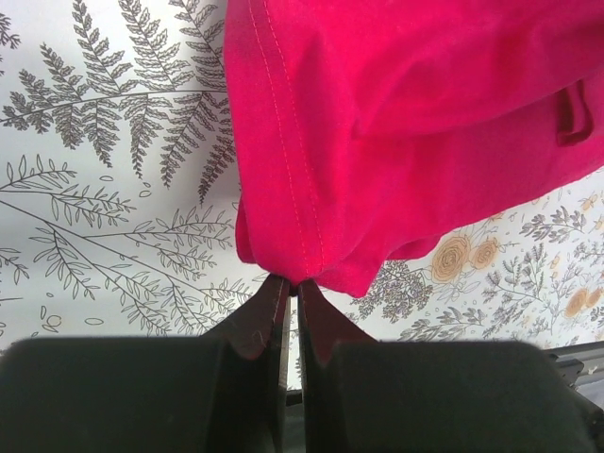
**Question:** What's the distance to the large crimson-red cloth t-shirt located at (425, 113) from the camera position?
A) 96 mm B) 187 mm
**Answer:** B) 187 mm

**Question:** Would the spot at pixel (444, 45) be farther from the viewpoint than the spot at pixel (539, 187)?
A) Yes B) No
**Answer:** B) No

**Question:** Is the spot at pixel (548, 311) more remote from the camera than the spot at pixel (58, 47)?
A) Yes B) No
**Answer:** A) Yes

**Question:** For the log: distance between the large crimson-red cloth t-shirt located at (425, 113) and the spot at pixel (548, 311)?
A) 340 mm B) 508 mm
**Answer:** A) 340 mm

